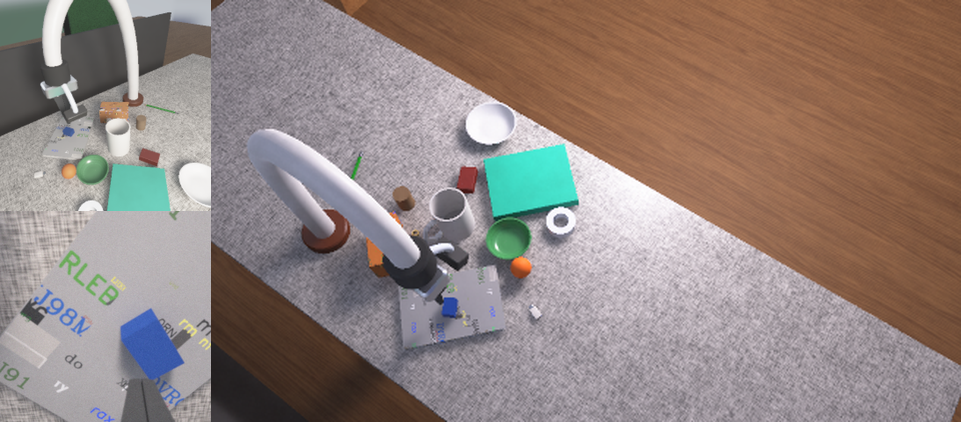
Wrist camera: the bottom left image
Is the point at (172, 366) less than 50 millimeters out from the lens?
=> No.
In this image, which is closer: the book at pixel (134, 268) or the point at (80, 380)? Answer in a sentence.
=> The book at pixel (134, 268) is in front.
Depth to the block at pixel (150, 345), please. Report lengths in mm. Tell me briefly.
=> Roughly 100 millimeters from the viewpoint.
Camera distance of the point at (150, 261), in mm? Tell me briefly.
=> 102 millimeters or so.
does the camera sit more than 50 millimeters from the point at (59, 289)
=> Yes.
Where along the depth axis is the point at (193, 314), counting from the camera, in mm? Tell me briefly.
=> Close to 112 millimeters.
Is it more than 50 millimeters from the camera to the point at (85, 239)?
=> Yes.
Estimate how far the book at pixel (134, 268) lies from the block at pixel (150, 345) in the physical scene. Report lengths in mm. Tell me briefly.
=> Looks like 43 millimeters.
